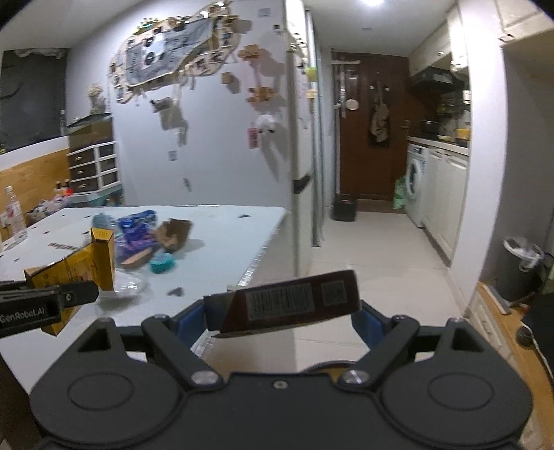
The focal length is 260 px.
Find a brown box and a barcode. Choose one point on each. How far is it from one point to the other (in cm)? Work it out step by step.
Brown box: pixel (298, 302), depth ≈ 11.7 cm
Barcode: pixel (279, 302), depth ≈ 11.8 cm
Gap in the image plane ≈ 0.9 cm
Depth gap = 11.8 − 11.7 = 0.1 cm
Distance = √(gap in the image plane² + depth gap²) = √(0.9² + 0.1²) = 0.9 cm
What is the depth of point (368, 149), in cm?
293.2
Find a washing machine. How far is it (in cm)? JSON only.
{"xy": [418, 153], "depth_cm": 226.7}
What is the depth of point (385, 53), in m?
2.341
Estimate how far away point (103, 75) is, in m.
1.147
